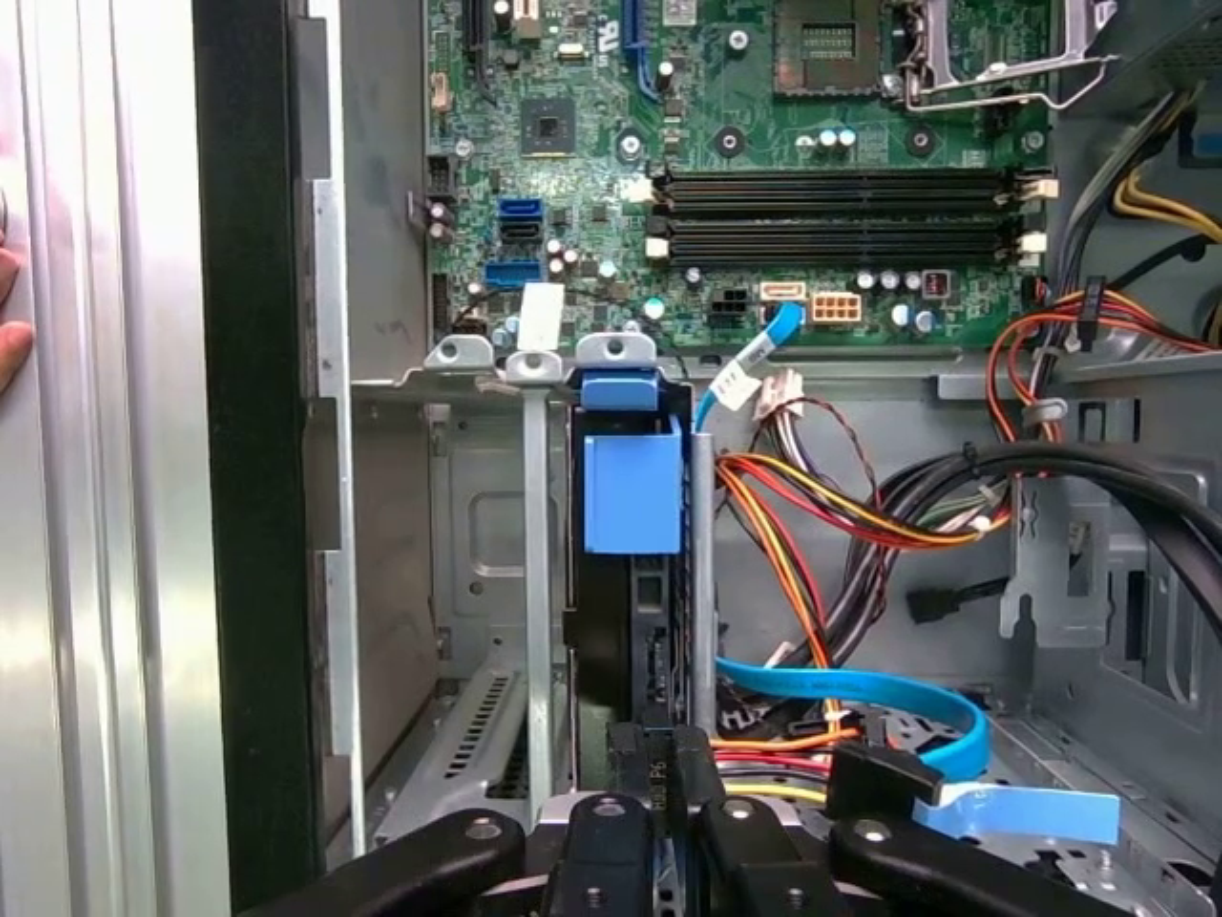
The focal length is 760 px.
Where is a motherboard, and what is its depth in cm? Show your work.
Pixel: (701, 163)
Opposite edges: (428, 174), (1039, 174)
Size in pixels = 1039 − 428 = 611 px
Real size ≈ 23.4 cm
Distance from the camera = focal length × real size / size in pixels = 760 × 23.4 / 611 = 29.1 cm
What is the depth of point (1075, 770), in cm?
26.0
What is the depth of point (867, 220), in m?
0.293
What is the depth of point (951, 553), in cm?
31.9
